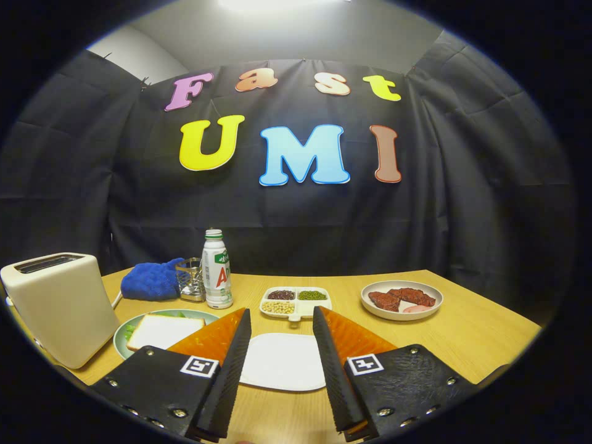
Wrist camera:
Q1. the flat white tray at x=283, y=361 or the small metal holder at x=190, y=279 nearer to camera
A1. the flat white tray

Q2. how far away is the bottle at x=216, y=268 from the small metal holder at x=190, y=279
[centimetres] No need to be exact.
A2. 11 centimetres

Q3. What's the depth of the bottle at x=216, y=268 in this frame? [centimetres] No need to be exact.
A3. 40 centimetres

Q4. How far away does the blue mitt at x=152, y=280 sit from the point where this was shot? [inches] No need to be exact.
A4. 16 inches

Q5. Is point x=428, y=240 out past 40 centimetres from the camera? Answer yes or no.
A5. yes

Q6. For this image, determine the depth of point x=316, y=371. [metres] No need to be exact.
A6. 0.20 metres

